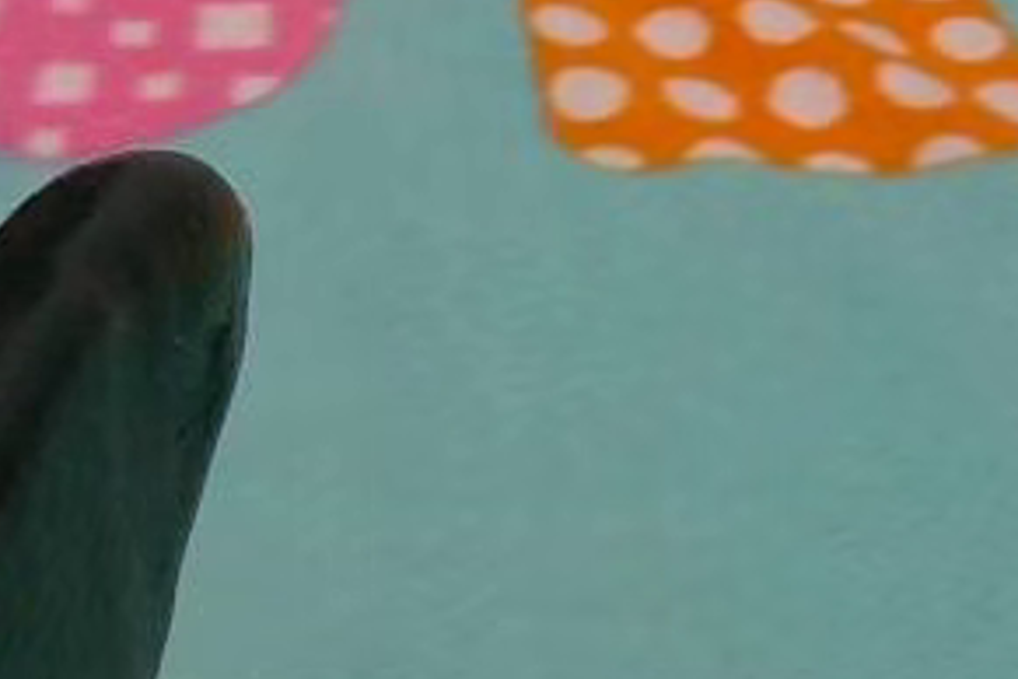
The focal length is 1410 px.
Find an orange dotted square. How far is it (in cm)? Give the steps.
Position in the image: (708, 22)
Opposite edges: (524, 12), (1003, 20)
Apparent size = √((1003 - 524)² + (20 - 12)²) = 479 px
Real size ≈ 13.7 cm
Distance = focal length × real size / apparent size = 1410 × 13.7 / 479 = 40.3 cm
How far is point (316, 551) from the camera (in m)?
0.241
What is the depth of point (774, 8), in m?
0.381
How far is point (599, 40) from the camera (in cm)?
36.7
